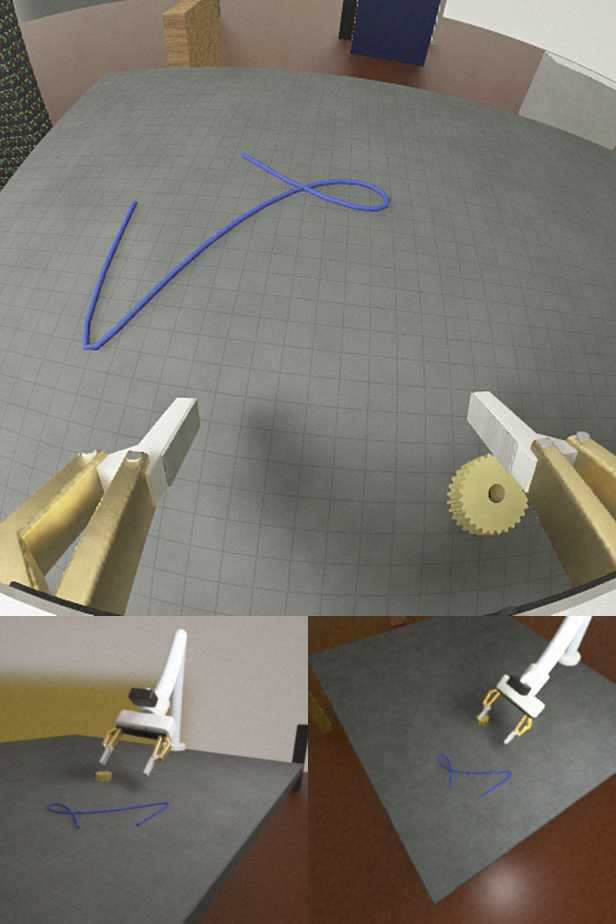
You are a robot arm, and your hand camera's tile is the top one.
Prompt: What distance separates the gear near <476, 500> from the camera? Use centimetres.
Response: approx. 14.7 centimetres

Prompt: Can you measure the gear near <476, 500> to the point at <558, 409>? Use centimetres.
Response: approx. 8.4 centimetres

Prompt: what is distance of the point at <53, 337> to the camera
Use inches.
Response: approx. 7.4 inches

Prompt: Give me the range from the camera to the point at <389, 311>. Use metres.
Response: approx. 0.214 metres

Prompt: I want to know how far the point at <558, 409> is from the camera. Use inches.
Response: approx. 7.3 inches

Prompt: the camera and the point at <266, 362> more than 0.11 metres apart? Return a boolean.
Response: true

